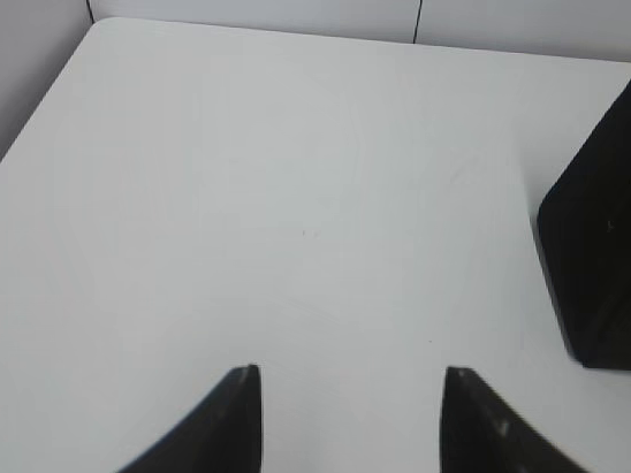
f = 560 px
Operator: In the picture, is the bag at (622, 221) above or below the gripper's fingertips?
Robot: above
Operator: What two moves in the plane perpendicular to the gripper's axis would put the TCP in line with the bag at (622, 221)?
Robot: 180 mm right / 39 mm down
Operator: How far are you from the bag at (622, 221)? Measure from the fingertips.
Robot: 315 mm
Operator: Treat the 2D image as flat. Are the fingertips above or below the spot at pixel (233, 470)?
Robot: above
